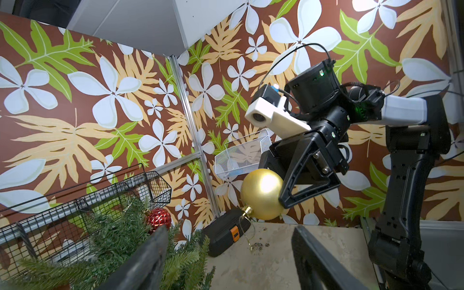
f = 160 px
Let me know if the red faceted ornament seen at <158, 218> or the gold ornament seen at <261, 185> is nearer to the fingertips.

The gold ornament.

